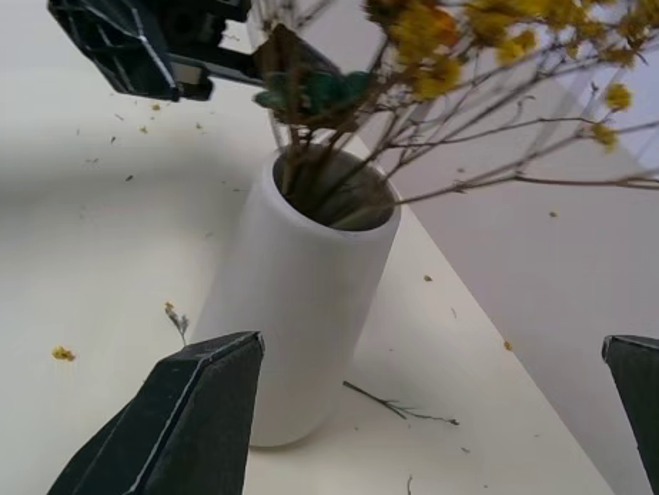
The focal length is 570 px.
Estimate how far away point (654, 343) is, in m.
0.093
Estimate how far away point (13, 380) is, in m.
0.262
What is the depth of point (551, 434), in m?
0.390
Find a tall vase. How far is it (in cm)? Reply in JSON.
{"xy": [295, 280], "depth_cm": 21.9}
